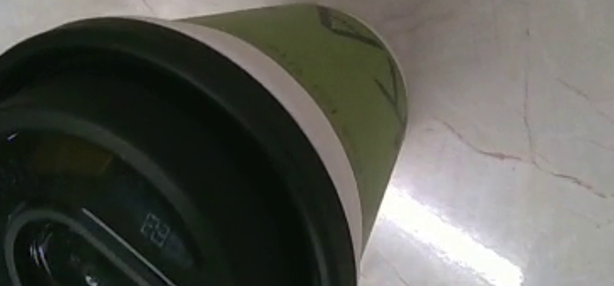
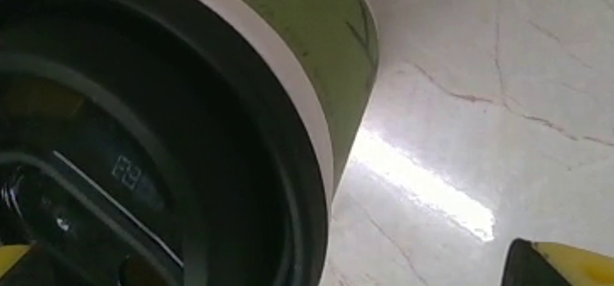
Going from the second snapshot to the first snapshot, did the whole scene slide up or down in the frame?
down
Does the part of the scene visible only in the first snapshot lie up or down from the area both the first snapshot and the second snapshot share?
up
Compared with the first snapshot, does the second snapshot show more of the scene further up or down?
down
